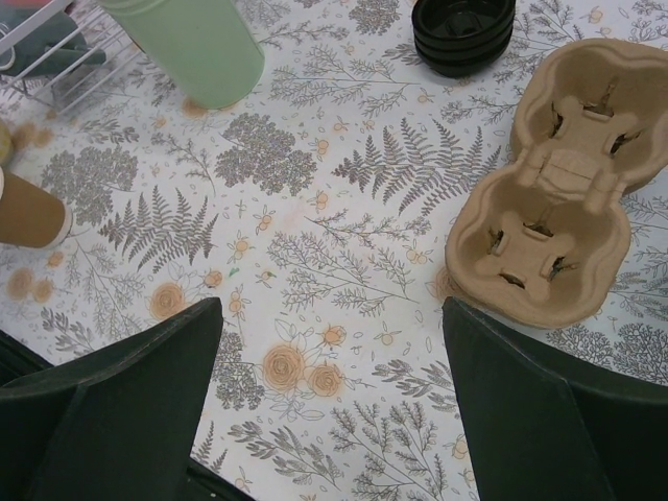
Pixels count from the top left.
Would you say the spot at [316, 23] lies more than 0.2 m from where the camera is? Yes.
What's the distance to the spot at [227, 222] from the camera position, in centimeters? Approximately 42.8 cm.
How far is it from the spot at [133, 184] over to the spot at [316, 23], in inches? Approximately 11.2 in.
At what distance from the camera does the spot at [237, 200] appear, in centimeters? Approximately 43.2 cm.
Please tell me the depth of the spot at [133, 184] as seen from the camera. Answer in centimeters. Approximately 48.0 cm.
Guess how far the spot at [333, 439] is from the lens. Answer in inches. Approximately 13.4 in.
